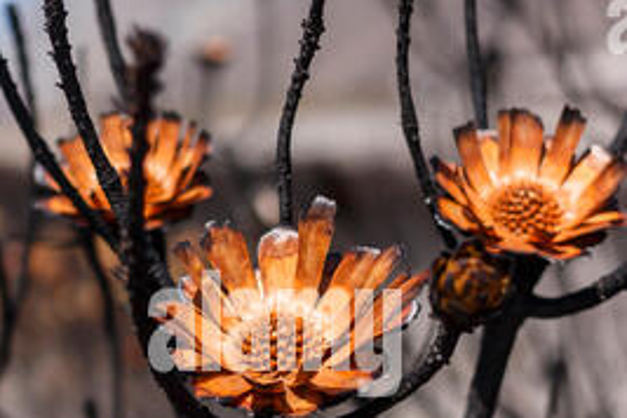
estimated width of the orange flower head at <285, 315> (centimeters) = 6.9
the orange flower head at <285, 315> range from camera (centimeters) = 48.4
